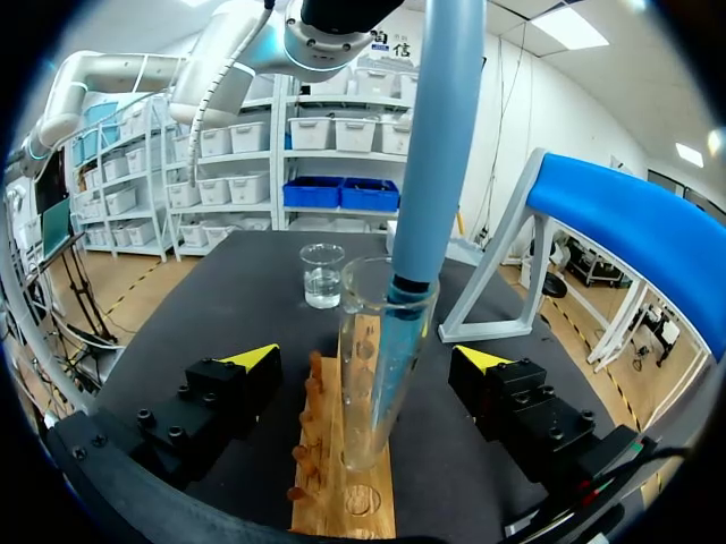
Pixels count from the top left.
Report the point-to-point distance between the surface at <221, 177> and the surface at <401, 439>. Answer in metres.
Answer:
2.55 m
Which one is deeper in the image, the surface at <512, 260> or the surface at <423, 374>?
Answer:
the surface at <512, 260>
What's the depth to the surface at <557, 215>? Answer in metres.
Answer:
0.17 m
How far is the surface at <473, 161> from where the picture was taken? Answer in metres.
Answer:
2.08 m
